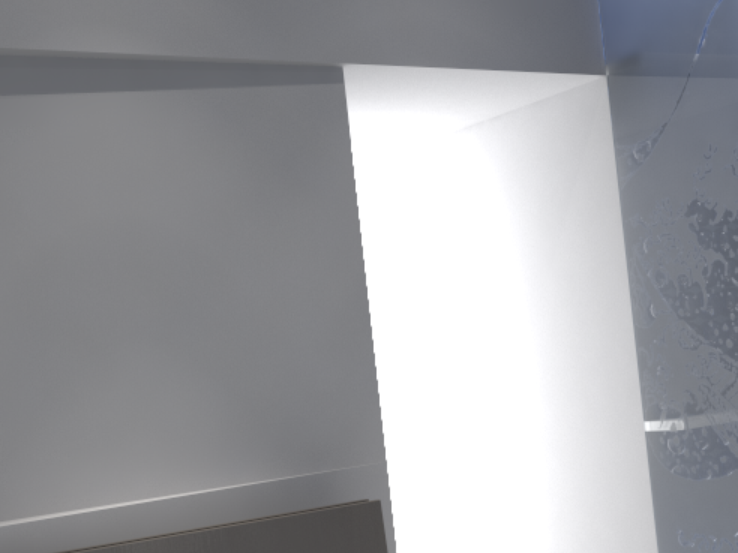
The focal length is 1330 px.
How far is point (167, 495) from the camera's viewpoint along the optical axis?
10.9 ft

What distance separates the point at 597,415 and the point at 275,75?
1585 mm

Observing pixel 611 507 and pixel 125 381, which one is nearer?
pixel 125 381

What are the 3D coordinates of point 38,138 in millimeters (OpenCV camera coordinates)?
(-794, -328, 3280)

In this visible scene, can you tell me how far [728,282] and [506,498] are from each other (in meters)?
1.40

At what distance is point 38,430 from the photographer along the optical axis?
319 centimetres

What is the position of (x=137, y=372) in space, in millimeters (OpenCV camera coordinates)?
(-576, 241, 3333)

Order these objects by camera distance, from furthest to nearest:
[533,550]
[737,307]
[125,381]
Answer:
[533,550] > [737,307] > [125,381]

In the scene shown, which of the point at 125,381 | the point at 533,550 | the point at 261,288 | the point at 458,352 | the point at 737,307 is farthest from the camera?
the point at 458,352

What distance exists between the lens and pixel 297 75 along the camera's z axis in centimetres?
367

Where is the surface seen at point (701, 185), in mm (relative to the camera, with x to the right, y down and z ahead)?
(968, -266, 3872)

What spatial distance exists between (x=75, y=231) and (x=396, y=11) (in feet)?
3.76

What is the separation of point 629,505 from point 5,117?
2.27 metres

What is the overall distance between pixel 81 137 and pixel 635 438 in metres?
1.97

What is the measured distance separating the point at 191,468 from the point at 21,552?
51cm

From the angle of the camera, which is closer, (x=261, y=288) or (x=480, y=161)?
(x=261, y=288)

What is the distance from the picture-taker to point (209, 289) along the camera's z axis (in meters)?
3.46

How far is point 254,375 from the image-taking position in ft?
11.5

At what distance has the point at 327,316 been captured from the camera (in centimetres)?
363

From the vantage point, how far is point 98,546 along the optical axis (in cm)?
306

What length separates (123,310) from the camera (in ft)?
10.9

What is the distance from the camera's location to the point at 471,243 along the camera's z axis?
16.1ft

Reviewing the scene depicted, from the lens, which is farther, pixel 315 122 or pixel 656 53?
pixel 656 53
